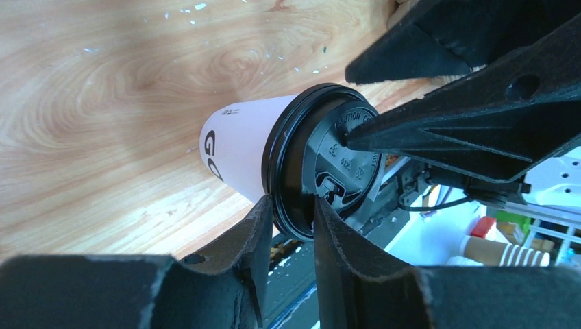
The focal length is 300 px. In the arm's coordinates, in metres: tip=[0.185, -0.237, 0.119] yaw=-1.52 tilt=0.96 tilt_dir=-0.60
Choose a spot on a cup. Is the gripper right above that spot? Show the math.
Cup: pixel (275, 152)
Spot straight below the gripper: (293, 202)
Gap right in the image ≈ -0.010 m
Gap up in the image ≈ 0.026 m
Image right, in the arm's axes = (cos(yaw), sin(yaw)) = (cos(-1.52), sin(-1.52)) = (0.051, -0.999)
Image up, in the arm's axes = (-sin(yaw), cos(yaw)) = (0.999, 0.051)
Move = gap right × image right + gap up × image up = -0.010 × (0.051, -0.999) + 0.026 × (0.999, 0.051) = (0.025, 0.011) m
Goal = tip + move = (0.185, -0.237) + (0.025, 0.011) = (0.210, -0.226) m
Length of the move = √(0.025² + 0.011²) = 0.027 m
Lined up (within 0.02 m)? 0.027 ≥ 0.02, so no
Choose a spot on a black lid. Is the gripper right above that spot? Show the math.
Black lid: pixel (311, 166)
Spot straight below the gripper: (293, 202)
Gap right in the image ≈ 0.003 m
Gap up in the image ≈ 0.020 m
Image right, in the arm's axes = (cos(yaw), sin(yaw)) = (cos(-1.52), sin(-1.52)) = (0.051, -0.999)
Image up, in the arm's axes = (-sin(yaw), cos(yaw)) = (0.999, 0.051)
Move = gap right × image right + gap up × image up = 0.003 × (0.051, -0.999) + 0.020 × (0.999, 0.051) = (0.020, -0.002) m
Goal = tip + move = (0.185, -0.237) + (0.020, -0.002) = (0.205, -0.239) m
Length of the move = √(0.020² + (-0.002)²) = 0.02010 m
Lined up (within 0.02 m)? 0.02010 ≥ 0.02, so no
